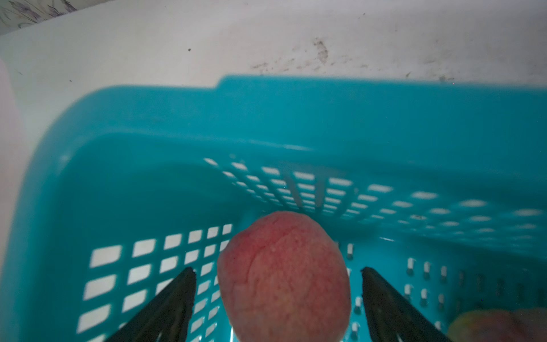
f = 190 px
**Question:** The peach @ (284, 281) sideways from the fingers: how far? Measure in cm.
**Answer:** Right 0.3 centimeters.

